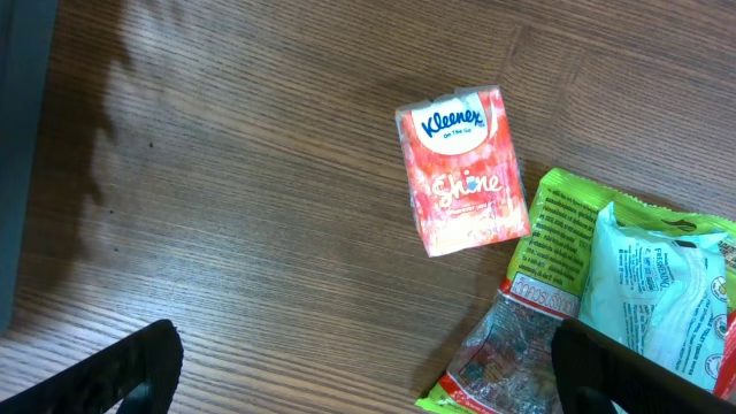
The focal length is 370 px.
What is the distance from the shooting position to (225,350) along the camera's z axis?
9.14 inches

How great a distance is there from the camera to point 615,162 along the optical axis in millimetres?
212

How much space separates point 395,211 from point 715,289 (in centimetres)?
16.7

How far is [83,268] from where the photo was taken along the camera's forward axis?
21.7 cm

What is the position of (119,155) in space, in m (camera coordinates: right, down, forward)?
(-0.137, -0.029, 0.203)

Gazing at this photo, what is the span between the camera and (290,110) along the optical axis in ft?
0.657

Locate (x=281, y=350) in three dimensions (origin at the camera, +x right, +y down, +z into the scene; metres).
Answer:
(-0.055, 0.089, 0.233)

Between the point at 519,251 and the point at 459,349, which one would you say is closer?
the point at 519,251

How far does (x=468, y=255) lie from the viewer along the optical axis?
22.2 centimetres

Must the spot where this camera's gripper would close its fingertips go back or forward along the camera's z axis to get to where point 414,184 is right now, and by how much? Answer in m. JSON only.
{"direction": "forward", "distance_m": 0.087}

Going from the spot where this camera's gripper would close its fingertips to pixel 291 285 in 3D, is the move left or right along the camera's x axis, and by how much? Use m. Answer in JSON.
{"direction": "left", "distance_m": 0.046}

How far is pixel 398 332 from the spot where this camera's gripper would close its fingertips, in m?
0.145

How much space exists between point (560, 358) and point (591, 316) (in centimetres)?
12.9

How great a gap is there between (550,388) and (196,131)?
243 mm

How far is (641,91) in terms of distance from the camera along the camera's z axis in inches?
8.01

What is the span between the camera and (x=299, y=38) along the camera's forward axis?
0.632ft

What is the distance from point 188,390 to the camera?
23.8 centimetres

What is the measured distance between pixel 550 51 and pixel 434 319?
166 mm

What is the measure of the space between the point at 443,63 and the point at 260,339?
0.636ft

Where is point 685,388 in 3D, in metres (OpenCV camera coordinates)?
(0.052, 0.030, 0.061)

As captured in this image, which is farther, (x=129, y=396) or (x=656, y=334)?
(x=656, y=334)

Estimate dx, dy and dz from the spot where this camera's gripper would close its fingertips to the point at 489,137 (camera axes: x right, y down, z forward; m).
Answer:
(0.056, -0.066, 0.077)

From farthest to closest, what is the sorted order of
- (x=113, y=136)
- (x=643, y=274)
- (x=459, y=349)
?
(x=459, y=349) > (x=113, y=136) > (x=643, y=274)

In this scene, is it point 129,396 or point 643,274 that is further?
point 643,274

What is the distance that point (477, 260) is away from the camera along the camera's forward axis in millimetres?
223

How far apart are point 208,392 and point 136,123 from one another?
17.1 centimetres

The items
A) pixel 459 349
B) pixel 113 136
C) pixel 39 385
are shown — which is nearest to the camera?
pixel 39 385
